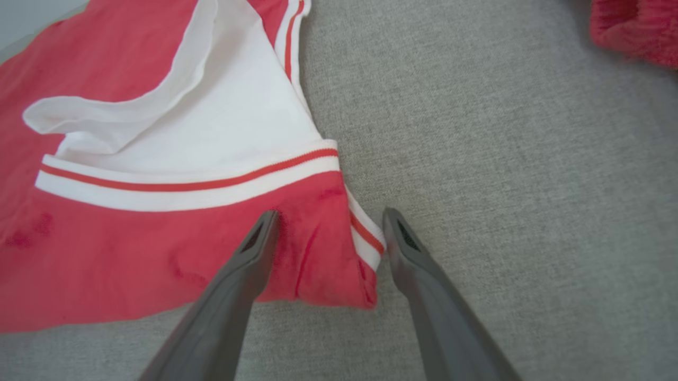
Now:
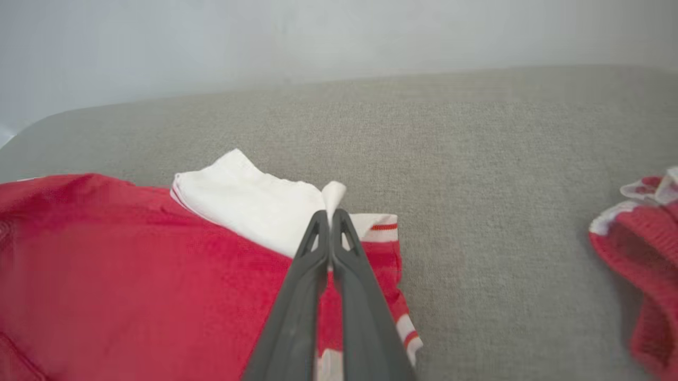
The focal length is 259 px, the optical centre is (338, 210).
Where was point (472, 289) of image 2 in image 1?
[407, 47]
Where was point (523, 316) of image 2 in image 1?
[470, 54]
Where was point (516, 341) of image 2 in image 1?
[468, 78]
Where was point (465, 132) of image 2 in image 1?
out of view
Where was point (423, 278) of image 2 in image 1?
[349, 57]
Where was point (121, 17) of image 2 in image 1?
out of view
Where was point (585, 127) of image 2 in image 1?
out of view
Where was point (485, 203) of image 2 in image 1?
out of view
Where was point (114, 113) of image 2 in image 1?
out of view
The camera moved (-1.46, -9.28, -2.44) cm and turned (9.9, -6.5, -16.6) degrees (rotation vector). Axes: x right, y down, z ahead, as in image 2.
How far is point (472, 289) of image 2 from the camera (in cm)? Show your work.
In image 1: (407, 47)
Lens distortion: small
Corrected for the turn = (407, 47) rotated by (-9.9, 6.5, 16.6) degrees = (469, 126)
Shift in y = 126 − 289 = -163 px
Pixels from centre = 126 − 210 = -84 px
Depth = (focal length × move down − pixels from centre × move ahead) ÷ shift = (259 × (-9.28) − (-84) × (-2.44)) ÷ (-163) = (-2403.52 − 204.96) ÷ (-163) = -2608.48 ÷ (-163) = 16.0 cm
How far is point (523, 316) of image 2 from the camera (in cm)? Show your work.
In image 1: (470, 54)
Lens distortion: small
Corrected for the turn = (470, 54) rotated by (-9.9, 6.5, 16.6) degrees = (531, 147)
Shift in y = 147 − 316 = -169 px
Pixels from centre = 147 − 210 = -63 px
Depth = (focal length × move down − pixels from centre × move ahead) ÷ shift = (259 × (-9.28) − (-63) × (-2.44)) ÷ (-169) = (-2403.52 − 153.72) ÷ (-169) = -2557.24 ÷ (-169) = 15.1 cm
